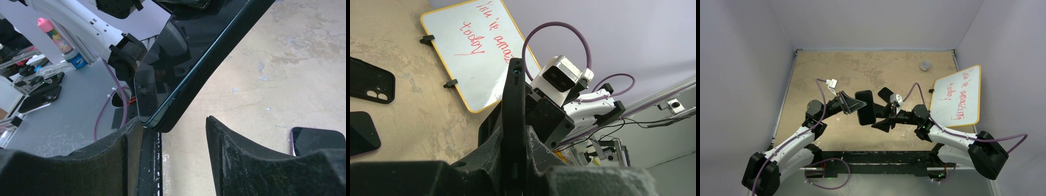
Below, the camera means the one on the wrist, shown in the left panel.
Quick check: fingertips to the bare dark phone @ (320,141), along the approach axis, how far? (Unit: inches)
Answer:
roughly 1.6 inches
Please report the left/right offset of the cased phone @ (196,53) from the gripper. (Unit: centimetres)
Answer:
1.3 centimetres to the right
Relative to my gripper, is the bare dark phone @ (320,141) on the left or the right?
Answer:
right
